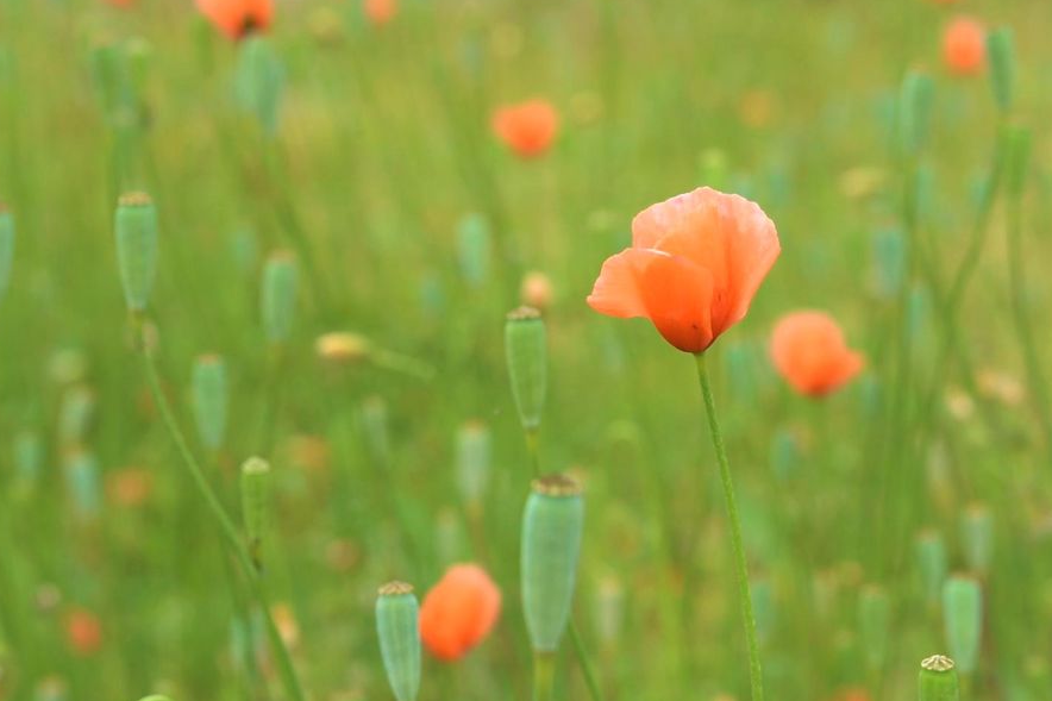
the green seed pod seen at x=550, y=557 vs the slender stalk seen at x=227, y=536, which is further away
Probably the slender stalk.

Would you mind estimating how wide the green seed pod seen at x=550, y=557 is?
Probably around 8 mm.

What does the green seed pod seen at x=550, y=557 measure lengthwise?
Roughly 25 mm.

